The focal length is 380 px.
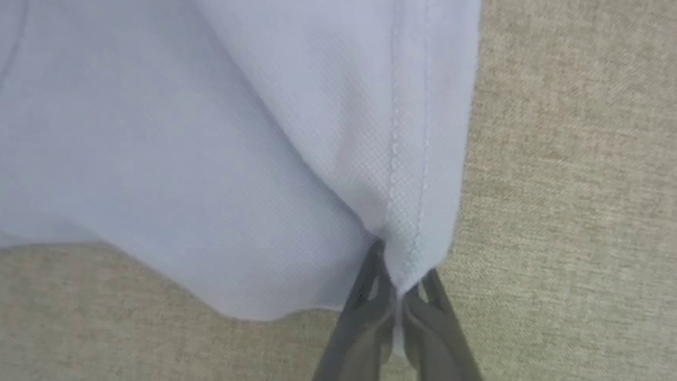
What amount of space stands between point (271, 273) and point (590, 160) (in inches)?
3.46

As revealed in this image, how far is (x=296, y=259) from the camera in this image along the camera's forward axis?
10.0cm

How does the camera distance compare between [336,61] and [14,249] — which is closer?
[336,61]

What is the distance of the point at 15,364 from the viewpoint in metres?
0.112

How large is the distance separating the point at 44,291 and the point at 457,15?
5.18 inches

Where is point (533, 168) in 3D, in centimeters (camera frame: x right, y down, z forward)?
(5.0, -0.6, 9.4)

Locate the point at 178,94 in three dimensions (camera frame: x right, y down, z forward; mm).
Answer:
(-40, -24, 103)

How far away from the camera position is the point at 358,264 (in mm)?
99

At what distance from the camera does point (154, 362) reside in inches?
4.24

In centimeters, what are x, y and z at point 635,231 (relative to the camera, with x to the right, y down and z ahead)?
(7.9, 1.1, 9.2)

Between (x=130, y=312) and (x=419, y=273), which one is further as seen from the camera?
(x=130, y=312)

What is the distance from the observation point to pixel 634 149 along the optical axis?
92mm

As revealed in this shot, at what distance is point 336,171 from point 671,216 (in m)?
0.090

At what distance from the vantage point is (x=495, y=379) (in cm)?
9.6

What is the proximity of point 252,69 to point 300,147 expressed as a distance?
0.021 m

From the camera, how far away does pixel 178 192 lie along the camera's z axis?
103 mm

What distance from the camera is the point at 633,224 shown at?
0.303 feet

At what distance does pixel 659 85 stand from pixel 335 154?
0.086 metres

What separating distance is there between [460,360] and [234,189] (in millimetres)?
67

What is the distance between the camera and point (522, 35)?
0.308 feet
